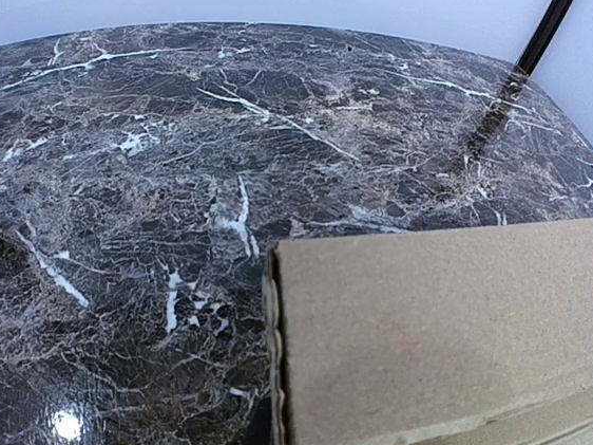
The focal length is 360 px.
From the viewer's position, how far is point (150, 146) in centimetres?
27.4

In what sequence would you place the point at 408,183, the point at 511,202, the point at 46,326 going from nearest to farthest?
the point at 46,326, the point at 408,183, the point at 511,202

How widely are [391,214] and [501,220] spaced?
12.3 centimetres

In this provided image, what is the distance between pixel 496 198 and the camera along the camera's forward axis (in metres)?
0.325

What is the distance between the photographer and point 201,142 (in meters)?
0.286

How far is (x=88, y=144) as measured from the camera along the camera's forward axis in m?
0.262

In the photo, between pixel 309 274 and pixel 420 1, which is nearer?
pixel 309 274

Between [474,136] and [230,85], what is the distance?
0.280 metres

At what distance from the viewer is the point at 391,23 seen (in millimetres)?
527

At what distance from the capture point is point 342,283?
0.244 feet

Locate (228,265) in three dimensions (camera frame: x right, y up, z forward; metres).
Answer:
(-0.043, -0.028, 0.227)

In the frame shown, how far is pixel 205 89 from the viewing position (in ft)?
1.088

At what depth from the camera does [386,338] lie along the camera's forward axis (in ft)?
0.212

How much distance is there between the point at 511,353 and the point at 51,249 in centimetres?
25.1

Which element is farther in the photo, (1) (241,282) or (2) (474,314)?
(1) (241,282)

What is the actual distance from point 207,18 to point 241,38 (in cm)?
8.8

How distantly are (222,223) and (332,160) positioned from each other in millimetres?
115

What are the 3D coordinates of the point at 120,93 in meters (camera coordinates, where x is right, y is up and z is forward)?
(-0.169, 0.125, 0.308)

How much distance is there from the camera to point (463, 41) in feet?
1.912

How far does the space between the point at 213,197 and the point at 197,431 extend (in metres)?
0.158

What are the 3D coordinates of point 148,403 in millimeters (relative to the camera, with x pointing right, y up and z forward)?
(-78, -97, 167)

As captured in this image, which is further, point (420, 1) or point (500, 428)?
point (420, 1)

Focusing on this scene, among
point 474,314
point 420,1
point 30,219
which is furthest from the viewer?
point 420,1
